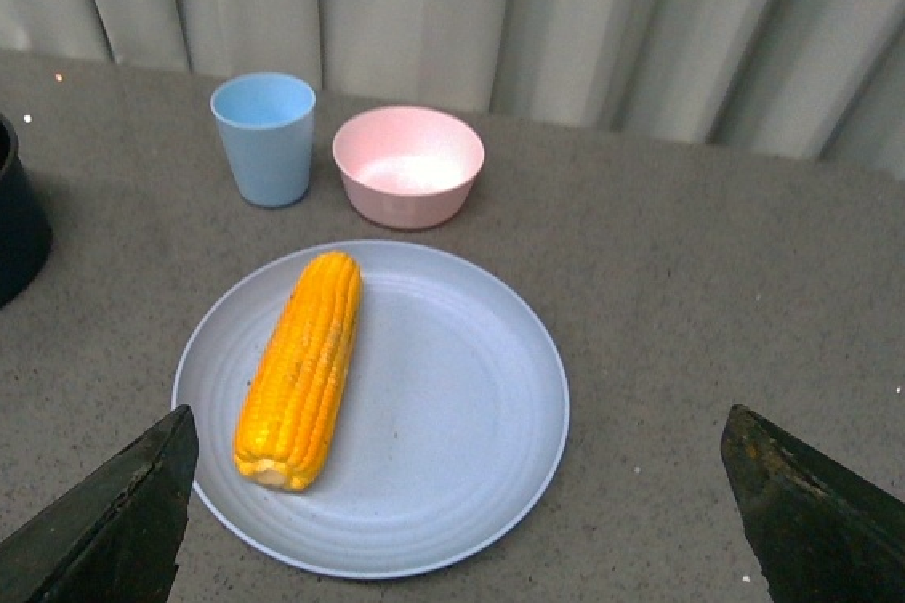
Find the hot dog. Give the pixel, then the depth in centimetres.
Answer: No hot dog in view.
How far ahead of your fingertips is the plate seen at (425, 416), counting only the way the gripper faces?
Answer: Around 21 cm.
Which way is the corn seen at (301, 363) from the gripper, left or right?
Answer: Left.
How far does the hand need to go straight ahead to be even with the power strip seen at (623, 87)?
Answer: Power strip not found.
